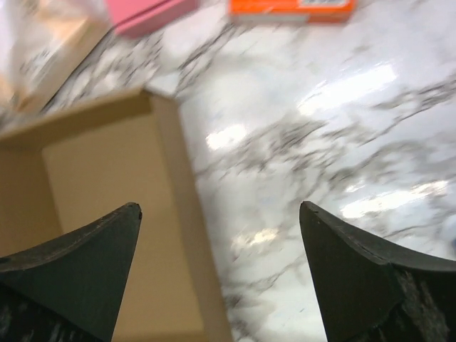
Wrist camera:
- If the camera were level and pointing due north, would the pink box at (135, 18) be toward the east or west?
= west
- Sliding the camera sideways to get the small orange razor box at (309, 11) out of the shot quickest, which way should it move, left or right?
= left
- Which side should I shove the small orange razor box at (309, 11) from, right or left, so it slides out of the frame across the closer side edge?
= left
